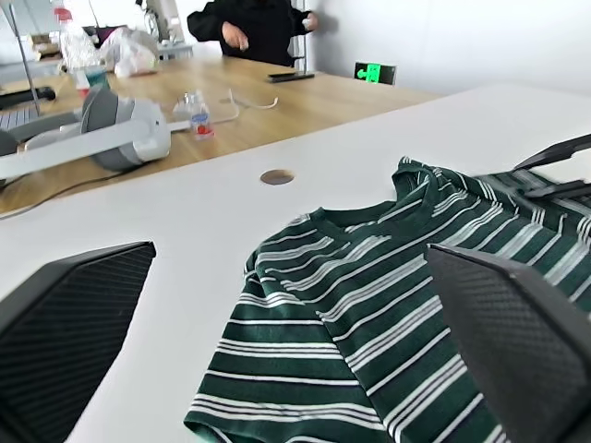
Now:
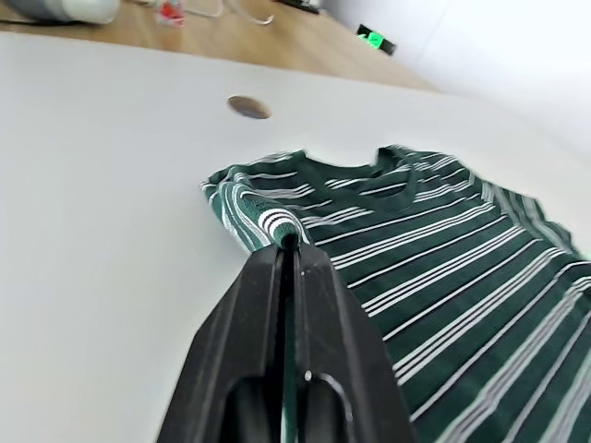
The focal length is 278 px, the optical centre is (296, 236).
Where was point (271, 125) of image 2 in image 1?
[297, 185]
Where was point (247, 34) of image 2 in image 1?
[262, 120]
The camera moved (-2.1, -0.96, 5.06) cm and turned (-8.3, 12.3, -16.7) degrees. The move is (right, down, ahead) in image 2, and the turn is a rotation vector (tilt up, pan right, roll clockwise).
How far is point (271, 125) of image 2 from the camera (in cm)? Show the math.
Match in image 1: (297, 185)
Lens distortion: small
Without the rotation = (297, 185) rotated by (8.3, -12.3, 16.7) degrees = (258, 135)
Shift in x = 258 - 271 = -13 px
Pixels from centre = 258 - 296 = -38 px
Depth = (focal length * move right - pixels from centre * move ahead) / shift = (278 * (-2.1) - (-38) * 5.06) / (-13) = (-583.8 - (-192.28)) / (-13) = -391.52 / (-13) = 30.1 cm
